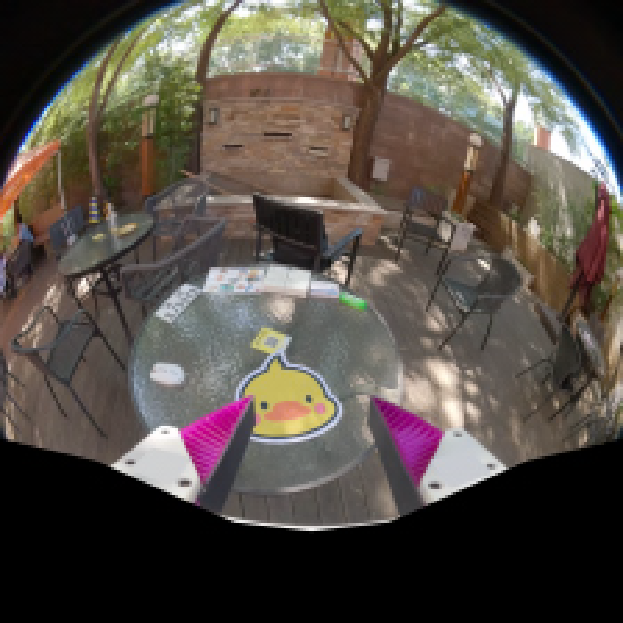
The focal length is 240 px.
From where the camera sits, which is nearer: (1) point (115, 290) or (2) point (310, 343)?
(2) point (310, 343)

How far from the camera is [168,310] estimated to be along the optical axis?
68.5 centimetres

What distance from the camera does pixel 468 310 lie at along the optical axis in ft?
4.781

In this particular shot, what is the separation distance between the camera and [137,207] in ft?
10.999

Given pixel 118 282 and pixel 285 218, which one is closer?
pixel 285 218

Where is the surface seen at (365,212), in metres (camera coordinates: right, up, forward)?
(0.616, 1.123, 2.590)

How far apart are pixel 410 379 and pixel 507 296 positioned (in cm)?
98.9

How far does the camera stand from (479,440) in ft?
3.712

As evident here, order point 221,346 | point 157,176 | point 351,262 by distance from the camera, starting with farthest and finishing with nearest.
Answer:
point 157,176, point 351,262, point 221,346

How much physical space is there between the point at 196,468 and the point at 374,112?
14.982 feet

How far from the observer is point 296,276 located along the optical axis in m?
0.862

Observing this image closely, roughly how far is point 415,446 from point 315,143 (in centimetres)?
440.6

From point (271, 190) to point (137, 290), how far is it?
3.389 metres

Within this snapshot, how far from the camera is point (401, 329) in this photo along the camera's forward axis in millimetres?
1859

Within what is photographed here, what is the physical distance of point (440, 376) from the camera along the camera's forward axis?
5.036 ft

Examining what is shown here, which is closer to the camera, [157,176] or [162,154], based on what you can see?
[162,154]

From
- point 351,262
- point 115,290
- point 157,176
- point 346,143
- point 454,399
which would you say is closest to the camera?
point 115,290

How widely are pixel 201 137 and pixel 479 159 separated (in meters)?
5.543

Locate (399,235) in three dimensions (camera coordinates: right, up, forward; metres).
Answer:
(1.250, 1.086, 3.223)

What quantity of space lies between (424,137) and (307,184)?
8.608 ft

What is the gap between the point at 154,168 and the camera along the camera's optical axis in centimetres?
256.4

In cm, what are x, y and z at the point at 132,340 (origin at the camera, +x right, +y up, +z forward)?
(-124.3, -20.7, 132.9)

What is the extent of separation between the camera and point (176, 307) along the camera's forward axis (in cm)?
69.9
